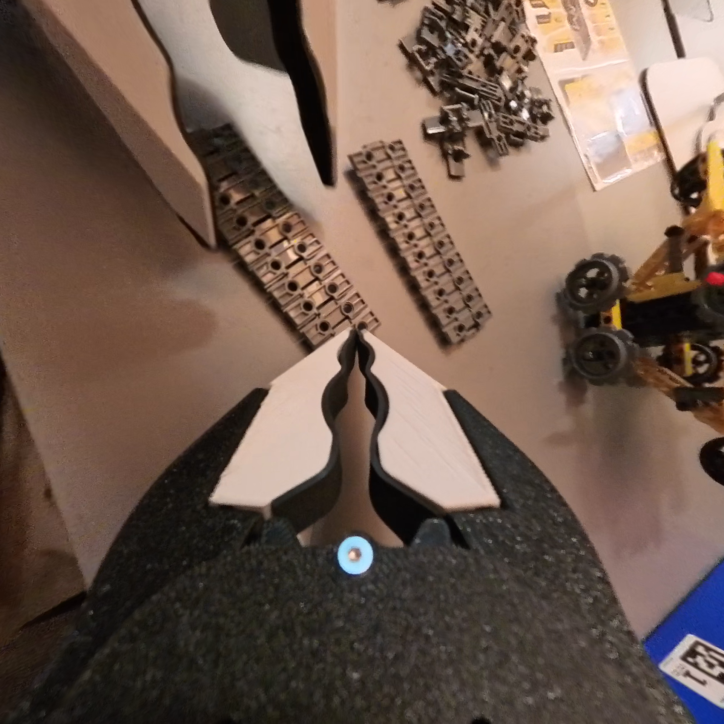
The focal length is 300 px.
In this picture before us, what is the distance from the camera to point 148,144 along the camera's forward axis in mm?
88

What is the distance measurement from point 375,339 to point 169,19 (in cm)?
18.2

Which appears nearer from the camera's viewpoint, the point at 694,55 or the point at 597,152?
the point at 597,152

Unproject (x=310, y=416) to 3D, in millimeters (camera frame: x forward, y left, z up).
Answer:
(86, 15, -15)

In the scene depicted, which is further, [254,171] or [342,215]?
[342,215]

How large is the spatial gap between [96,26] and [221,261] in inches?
3.10

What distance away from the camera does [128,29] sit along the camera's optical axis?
74mm

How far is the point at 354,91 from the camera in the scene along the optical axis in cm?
17.7

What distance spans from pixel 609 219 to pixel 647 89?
0.157m

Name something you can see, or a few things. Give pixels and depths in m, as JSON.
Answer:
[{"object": "yellow wheeled model", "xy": [642, 313], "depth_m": 0.197}, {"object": "leaflet", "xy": [587, 90], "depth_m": 0.258}]

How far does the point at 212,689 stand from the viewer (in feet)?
0.127

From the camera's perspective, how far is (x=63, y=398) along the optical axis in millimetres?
118

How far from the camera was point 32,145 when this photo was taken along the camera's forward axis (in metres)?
0.121

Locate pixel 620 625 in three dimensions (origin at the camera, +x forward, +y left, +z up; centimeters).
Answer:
(4.7, -4.0, -4.1)

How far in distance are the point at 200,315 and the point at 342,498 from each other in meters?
0.111

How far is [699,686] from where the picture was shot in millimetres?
184

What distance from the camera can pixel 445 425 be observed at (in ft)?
0.272

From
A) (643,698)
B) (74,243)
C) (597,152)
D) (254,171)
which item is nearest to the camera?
(643,698)
